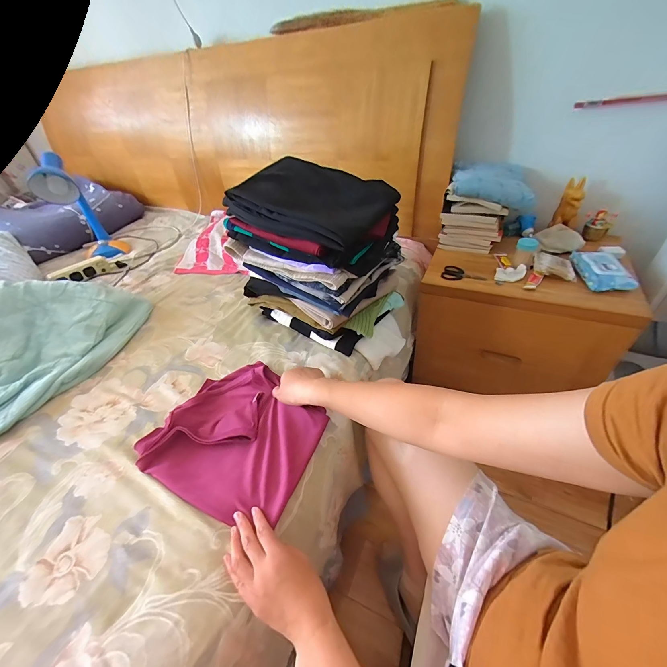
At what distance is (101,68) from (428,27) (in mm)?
1362

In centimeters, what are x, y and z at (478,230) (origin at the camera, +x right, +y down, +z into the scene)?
(41.0, -29.2, 87.3)

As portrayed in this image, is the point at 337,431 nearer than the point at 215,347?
Yes

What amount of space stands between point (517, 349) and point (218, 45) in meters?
1.29

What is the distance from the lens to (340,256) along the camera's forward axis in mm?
548

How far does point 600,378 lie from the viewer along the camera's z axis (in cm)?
78.8

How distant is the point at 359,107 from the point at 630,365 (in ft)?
3.88

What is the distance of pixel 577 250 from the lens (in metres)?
0.83

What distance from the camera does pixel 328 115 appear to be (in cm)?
91.6

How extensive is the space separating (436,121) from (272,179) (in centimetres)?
50.0

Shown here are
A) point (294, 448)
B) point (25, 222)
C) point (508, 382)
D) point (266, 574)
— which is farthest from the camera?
point (25, 222)

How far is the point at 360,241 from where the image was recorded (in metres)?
0.58

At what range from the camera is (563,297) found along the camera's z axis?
72.1 cm

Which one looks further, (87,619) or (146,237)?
(146,237)

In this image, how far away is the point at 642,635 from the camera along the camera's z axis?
0.682 feet

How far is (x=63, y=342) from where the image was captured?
2.394ft

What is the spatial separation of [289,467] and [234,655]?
22.4 cm

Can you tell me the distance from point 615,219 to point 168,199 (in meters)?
1.64

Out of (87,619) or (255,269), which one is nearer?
(87,619)

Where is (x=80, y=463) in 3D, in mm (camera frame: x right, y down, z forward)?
(-446, 229, 546)

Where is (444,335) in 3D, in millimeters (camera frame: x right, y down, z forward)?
(336, 7, 933)

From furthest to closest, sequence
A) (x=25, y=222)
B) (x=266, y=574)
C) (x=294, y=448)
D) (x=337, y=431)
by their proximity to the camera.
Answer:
(x=25, y=222), (x=337, y=431), (x=294, y=448), (x=266, y=574)

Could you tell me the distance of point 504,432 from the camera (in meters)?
0.31
